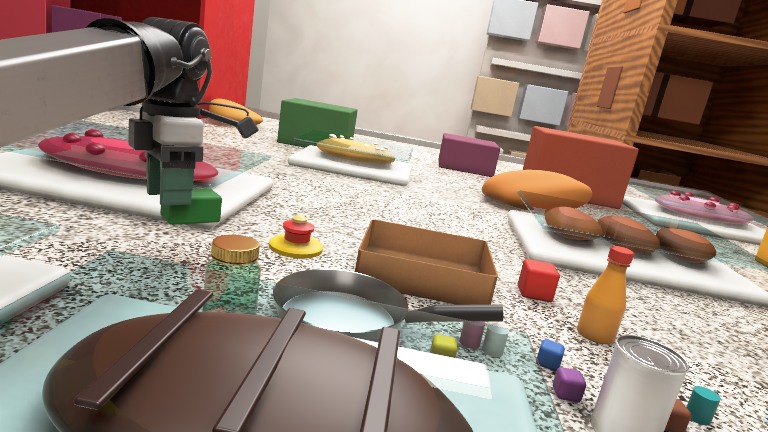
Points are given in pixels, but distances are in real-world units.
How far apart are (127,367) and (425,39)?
4.099 metres

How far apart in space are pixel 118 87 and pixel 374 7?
3906mm

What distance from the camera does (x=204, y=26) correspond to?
201.3 centimetres

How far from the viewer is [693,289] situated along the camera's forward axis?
1.027 metres

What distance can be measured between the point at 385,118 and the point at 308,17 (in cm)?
103.4

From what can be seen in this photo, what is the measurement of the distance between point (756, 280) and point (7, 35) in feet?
8.628

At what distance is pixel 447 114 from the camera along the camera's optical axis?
167.47 inches

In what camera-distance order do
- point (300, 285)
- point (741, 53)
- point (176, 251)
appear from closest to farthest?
1. point (300, 285)
2. point (176, 251)
3. point (741, 53)

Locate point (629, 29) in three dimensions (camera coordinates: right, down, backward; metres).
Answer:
(1.265, -0.961, -2.599)

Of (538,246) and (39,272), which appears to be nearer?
(39,272)

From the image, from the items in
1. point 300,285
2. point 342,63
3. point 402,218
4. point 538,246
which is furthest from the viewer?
point 342,63

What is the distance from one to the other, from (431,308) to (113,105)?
1.423 ft

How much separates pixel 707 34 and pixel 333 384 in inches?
100.89

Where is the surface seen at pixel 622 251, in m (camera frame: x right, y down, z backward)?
(0.340, 0.051, -0.720)

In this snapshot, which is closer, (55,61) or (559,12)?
(55,61)

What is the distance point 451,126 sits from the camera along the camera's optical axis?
14.032 ft

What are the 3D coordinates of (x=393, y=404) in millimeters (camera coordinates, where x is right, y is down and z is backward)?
(7, 142, -379)

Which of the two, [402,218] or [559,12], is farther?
[559,12]

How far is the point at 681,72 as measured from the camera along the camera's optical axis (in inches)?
124.91

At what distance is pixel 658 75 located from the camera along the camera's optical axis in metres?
2.581

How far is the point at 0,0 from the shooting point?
193.8 centimetres

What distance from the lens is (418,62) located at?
13.666 feet

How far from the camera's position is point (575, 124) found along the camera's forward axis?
321.7 centimetres
